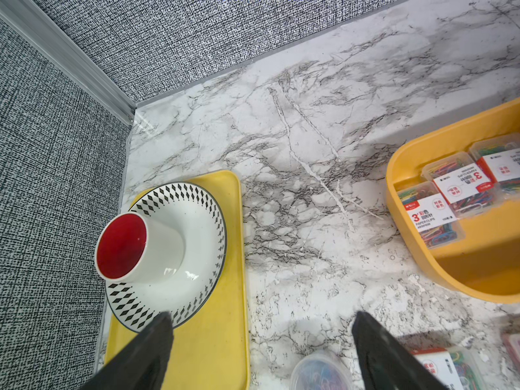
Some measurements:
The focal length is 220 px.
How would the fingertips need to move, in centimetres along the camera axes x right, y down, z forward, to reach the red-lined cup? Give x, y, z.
(-18.5, 2.8, 21.1)
